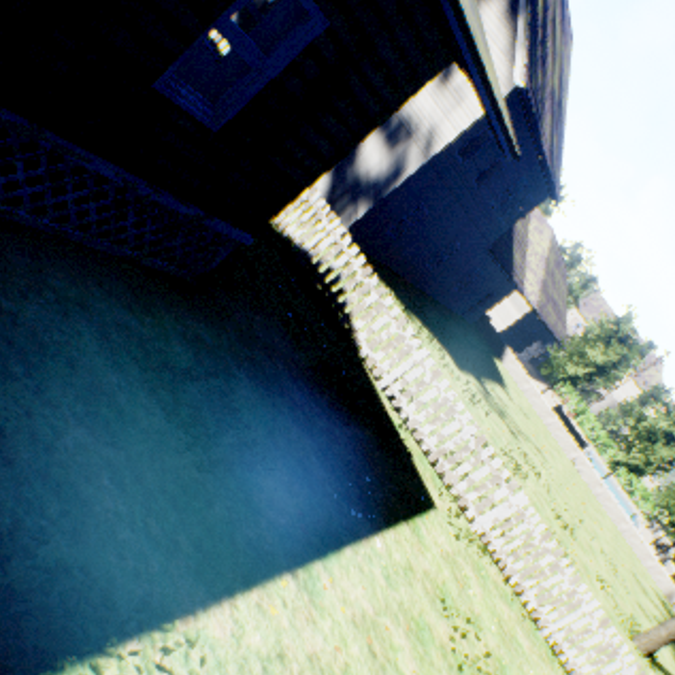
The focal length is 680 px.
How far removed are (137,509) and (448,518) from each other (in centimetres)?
802

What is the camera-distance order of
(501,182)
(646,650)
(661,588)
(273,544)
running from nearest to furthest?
1. (273,544)
2. (646,650)
3. (501,182)
4. (661,588)

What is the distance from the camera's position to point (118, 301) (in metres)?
7.88

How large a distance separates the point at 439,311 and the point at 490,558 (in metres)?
19.4

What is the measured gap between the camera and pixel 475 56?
669cm

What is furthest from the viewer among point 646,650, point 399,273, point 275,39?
point 399,273

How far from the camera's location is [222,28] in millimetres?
6639

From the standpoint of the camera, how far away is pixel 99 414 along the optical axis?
6213 mm

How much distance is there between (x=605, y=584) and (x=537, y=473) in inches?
186

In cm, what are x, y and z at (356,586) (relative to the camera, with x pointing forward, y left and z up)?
(786, -23, -302)

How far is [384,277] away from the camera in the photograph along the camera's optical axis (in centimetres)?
2441

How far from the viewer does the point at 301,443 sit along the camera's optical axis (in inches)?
366

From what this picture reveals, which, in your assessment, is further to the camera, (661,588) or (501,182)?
(661,588)

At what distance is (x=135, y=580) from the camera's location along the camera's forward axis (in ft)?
16.9

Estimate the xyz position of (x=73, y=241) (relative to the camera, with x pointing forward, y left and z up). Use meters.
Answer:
(7.98, 2.88, 0.99)

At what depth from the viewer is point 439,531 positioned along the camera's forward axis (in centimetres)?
1162

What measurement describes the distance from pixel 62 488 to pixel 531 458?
2324 cm

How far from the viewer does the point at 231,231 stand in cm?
915

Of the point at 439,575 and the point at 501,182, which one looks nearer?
the point at 439,575

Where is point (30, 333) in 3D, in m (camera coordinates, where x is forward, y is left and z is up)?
(6.24, 2.66, -0.01)

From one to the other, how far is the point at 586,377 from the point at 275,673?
38229mm

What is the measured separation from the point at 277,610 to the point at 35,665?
8.81 ft

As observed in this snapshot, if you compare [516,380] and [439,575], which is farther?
[516,380]
